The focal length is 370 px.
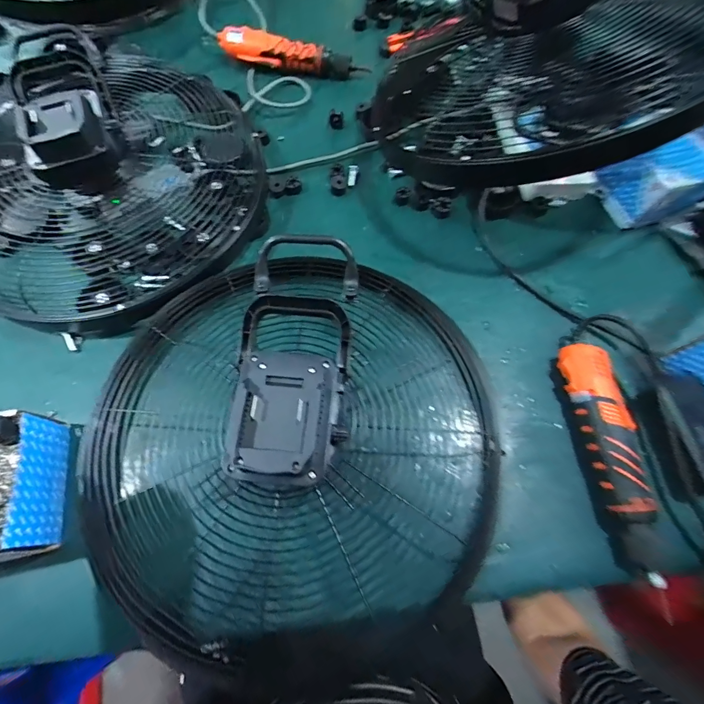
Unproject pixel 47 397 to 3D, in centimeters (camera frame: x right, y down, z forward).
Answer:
(-36.5, 5.4, 44.4)

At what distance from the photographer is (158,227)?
1.763 feet

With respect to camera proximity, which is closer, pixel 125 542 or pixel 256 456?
pixel 256 456

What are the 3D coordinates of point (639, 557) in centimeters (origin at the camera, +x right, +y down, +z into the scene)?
(27.7, 19.7, 35.7)

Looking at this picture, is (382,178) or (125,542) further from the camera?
(382,178)

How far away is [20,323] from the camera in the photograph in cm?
46.8

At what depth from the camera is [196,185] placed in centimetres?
54.7

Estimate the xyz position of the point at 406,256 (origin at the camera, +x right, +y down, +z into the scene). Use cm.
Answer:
(7.5, -13.1, 50.9)

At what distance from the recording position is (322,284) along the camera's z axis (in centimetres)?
42.6

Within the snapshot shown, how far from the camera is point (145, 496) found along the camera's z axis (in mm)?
380

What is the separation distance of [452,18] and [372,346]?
1.571ft

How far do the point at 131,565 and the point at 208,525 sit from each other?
0.072 meters

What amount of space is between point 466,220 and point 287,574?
0.498 m

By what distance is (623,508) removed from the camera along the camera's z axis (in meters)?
0.361

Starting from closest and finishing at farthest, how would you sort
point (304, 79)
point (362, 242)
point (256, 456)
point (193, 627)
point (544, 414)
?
point (256, 456) → point (193, 627) → point (544, 414) → point (362, 242) → point (304, 79)

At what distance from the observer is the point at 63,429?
1.369 feet

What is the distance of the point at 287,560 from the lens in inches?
14.98

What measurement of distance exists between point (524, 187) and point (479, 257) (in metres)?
0.137

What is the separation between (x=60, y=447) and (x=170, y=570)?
0.609 feet

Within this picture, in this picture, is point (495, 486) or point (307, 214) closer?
point (495, 486)

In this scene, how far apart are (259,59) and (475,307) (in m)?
0.579

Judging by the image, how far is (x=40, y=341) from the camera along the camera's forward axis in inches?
18.21

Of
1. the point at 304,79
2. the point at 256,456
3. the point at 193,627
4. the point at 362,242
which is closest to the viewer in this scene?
the point at 256,456
